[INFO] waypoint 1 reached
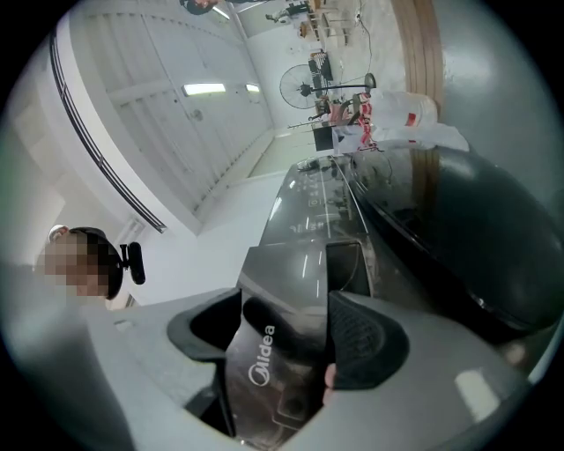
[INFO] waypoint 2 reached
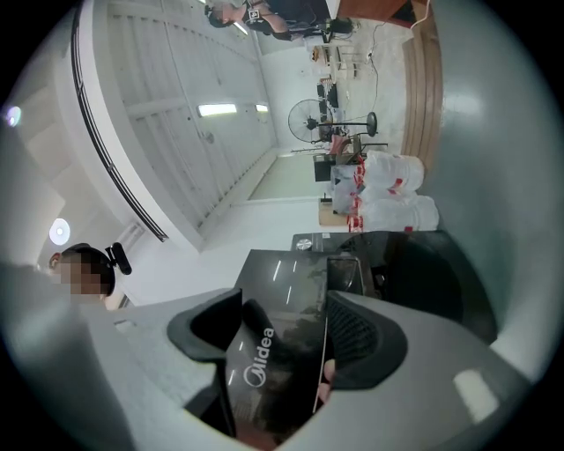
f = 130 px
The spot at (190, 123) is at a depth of 5.2 feet.
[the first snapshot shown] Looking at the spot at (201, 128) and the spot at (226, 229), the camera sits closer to the spot at (226, 229).
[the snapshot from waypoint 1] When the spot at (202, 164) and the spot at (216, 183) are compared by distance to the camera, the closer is the spot at (202, 164).
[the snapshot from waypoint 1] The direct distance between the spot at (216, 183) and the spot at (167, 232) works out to 4.3 feet.
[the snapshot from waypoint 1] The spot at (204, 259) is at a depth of 4.3 feet.
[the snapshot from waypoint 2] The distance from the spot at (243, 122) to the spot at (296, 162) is 6.9 feet.
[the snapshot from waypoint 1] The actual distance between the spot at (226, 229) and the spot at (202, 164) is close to 4.5 feet.
